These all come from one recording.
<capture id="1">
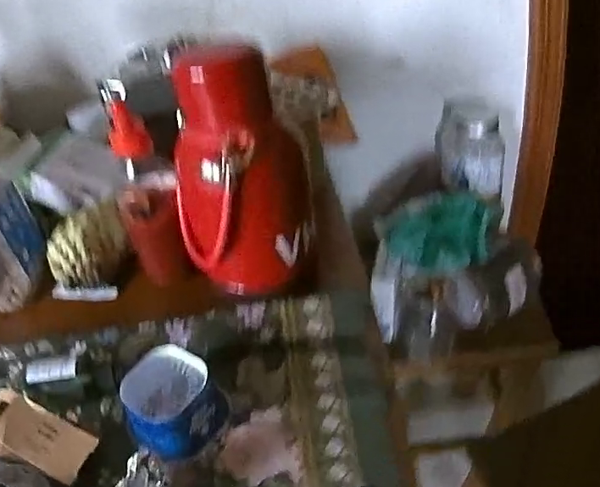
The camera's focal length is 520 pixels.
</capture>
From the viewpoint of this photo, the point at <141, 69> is 600 millimetres away.
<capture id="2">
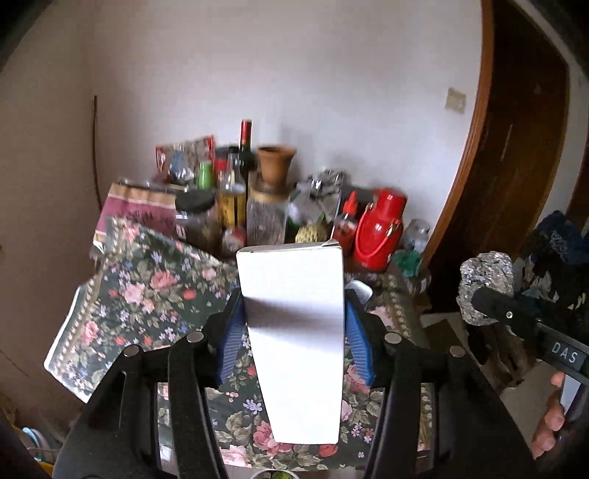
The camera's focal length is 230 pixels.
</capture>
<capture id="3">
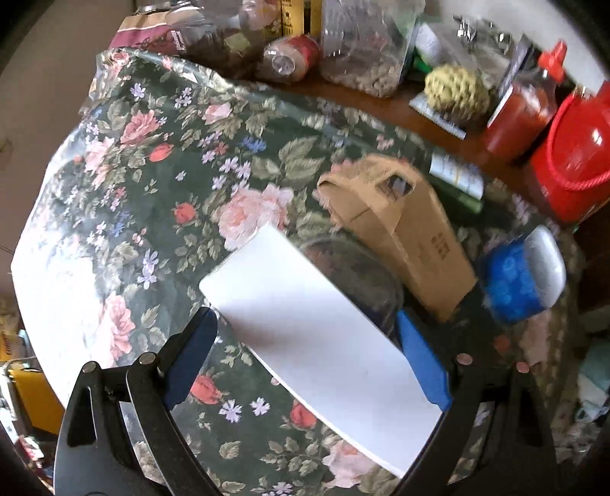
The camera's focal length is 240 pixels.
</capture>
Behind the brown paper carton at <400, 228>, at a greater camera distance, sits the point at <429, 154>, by 49 millimetres.
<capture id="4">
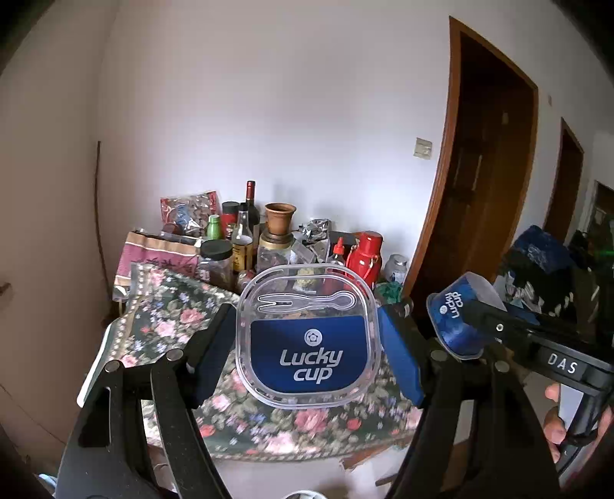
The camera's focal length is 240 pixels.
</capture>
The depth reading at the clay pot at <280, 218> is 618 millimetres.
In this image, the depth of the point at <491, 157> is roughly 1222 millimetres.
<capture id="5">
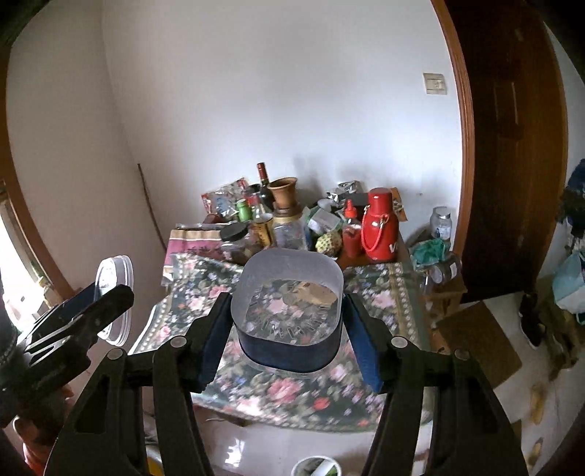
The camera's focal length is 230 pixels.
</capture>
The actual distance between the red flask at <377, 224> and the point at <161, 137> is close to 999 millimetres.
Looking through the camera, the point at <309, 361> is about 96 millimetres away.
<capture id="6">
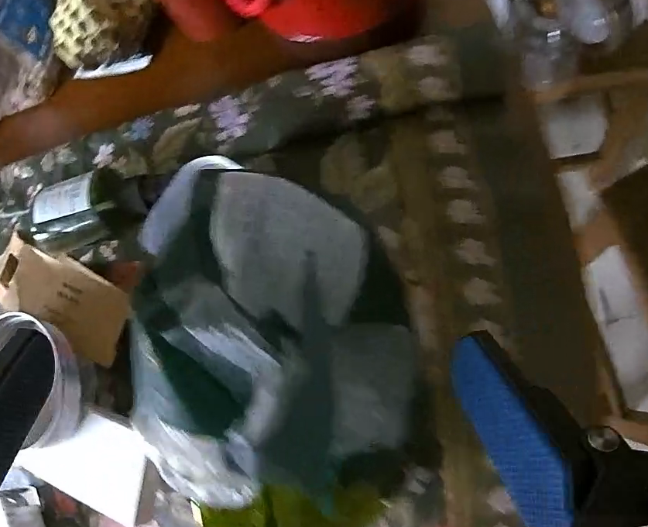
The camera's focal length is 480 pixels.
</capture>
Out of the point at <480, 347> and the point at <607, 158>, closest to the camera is the point at <480, 347>.
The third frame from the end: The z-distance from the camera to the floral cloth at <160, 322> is 475 millimetres.
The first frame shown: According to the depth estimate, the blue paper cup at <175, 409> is 308 millimetres from the camera.
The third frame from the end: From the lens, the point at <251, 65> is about 649 millimetres away.
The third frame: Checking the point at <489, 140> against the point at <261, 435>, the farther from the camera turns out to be the point at <489, 140>.
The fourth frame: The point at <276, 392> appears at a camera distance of 91 millimetres.
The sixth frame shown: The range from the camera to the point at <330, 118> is 227 millimetres.
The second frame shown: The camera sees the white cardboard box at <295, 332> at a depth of 106 millimetres.
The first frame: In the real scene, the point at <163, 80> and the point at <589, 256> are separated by 1361 millimetres, point to point.
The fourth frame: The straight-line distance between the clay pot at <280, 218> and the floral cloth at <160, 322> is 414 millimetres.
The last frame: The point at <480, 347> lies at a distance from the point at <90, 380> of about 195 millimetres.
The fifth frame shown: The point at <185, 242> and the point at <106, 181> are 574 millimetres apart.
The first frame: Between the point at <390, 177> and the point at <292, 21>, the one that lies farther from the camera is the point at <390, 177>.
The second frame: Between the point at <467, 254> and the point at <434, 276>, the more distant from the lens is the point at <434, 276>.
